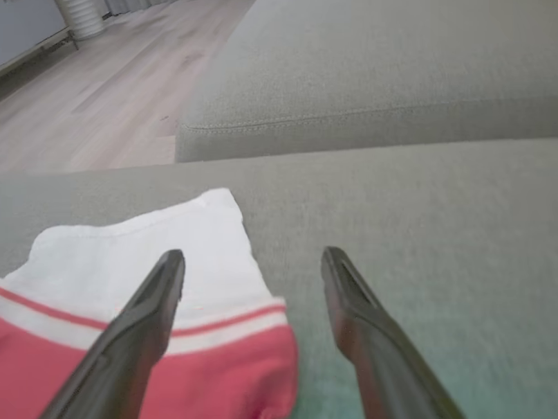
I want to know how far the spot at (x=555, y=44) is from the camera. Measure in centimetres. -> Maybe 38.1 centimetres.
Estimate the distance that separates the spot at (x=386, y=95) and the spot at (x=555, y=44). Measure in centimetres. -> 18.2 centimetres or so.
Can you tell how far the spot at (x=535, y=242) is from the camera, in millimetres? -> Roughly 161 millimetres from the viewpoint.
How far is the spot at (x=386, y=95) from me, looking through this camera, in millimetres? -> Maybe 382 millimetres.
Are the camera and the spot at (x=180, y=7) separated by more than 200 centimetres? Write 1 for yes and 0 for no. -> 1
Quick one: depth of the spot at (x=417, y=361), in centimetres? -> 6.8 centimetres.
